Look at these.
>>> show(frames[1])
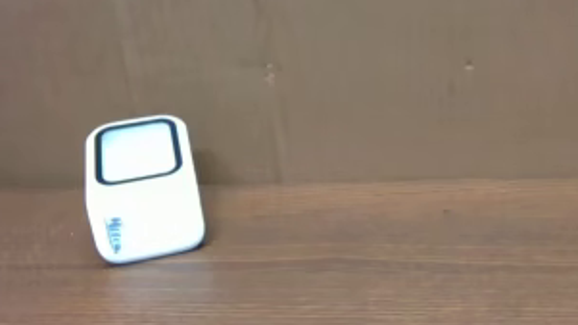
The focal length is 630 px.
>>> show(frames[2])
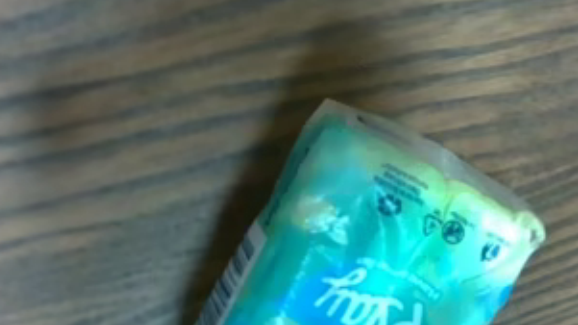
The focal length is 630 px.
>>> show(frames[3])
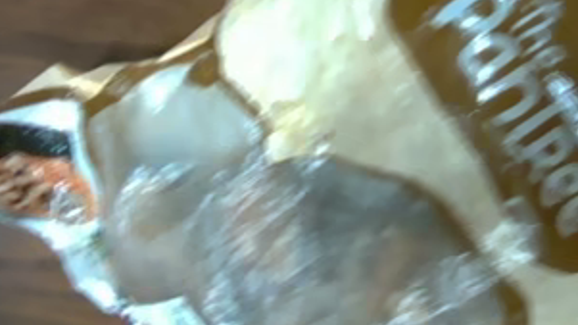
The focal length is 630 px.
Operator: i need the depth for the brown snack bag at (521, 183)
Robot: 12.0 centimeters
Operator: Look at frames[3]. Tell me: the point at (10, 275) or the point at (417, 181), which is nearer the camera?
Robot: the point at (417, 181)
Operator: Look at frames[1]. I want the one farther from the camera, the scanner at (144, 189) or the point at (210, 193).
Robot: the point at (210, 193)
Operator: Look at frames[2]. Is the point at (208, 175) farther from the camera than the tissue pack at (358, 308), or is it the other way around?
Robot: the point at (208, 175)
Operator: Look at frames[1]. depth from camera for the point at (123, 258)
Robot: 53.6 centimeters
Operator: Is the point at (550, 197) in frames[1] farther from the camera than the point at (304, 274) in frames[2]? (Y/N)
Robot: Y
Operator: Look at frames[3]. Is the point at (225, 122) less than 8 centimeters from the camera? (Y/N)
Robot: N
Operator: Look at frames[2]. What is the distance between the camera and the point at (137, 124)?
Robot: 13.5 centimeters
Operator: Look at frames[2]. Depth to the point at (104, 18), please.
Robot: 12.9 centimeters
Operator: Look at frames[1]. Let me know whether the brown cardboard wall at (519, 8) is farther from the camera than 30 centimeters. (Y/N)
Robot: Y
